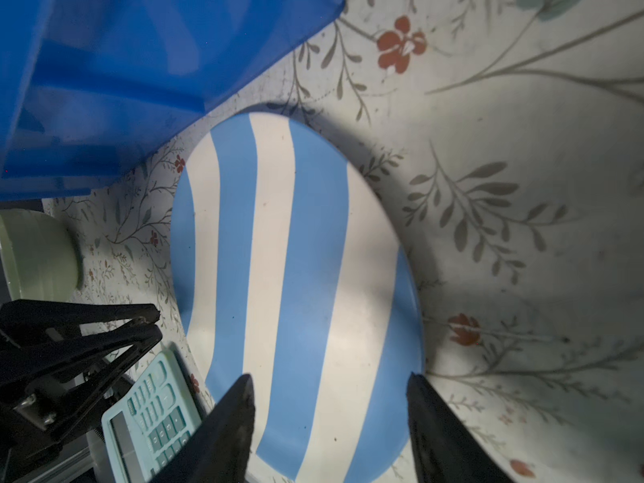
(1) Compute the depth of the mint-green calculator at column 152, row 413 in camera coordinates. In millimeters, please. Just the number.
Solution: 275
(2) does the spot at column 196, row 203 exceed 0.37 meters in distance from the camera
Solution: No
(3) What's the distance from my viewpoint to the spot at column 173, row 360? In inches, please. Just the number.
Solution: 10.4
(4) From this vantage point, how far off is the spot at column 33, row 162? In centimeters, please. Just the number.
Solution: 18.5
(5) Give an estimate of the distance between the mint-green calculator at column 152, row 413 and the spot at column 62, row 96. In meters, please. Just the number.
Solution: 0.271
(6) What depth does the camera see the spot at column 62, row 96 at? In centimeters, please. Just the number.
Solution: 11.9
